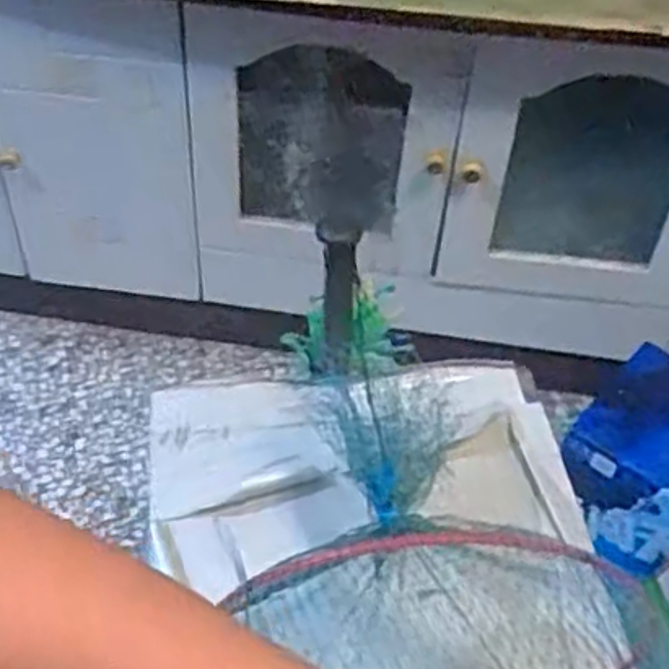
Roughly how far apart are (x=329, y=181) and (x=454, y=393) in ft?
2.039

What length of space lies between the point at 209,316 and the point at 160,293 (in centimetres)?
9.0

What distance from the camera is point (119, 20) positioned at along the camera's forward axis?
107.5 centimetres

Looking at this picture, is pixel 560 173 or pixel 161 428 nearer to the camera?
pixel 161 428

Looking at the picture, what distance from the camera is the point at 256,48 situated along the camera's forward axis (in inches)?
43.35

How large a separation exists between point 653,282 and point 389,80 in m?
0.499

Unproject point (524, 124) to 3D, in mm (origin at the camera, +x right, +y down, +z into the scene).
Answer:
(232, -262, 1161)

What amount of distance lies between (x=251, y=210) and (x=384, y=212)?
0.637ft

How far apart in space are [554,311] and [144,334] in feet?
2.173

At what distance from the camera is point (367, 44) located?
107.9 cm

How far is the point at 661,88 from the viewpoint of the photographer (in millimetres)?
1101

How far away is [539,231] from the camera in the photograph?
131.0cm

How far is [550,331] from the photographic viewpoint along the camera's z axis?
1.462m

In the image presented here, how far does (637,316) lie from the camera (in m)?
1.416

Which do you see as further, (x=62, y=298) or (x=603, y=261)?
(x=62, y=298)

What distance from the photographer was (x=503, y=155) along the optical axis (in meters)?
1.205

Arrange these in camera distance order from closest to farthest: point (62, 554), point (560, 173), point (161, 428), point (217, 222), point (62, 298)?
point (62, 554), point (161, 428), point (560, 173), point (217, 222), point (62, 298)

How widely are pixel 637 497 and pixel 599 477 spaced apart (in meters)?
0.047

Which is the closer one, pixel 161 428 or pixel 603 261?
pixel 161 428

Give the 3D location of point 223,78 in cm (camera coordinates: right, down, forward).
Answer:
(-14.2, -32.8, 115.9)

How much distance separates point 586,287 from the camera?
1385 millimetres

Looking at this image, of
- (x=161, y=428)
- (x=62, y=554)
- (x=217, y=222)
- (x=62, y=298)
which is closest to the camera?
(x=62, y=554)

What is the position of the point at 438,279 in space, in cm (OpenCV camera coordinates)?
(15.0, -8.6, 139.6)
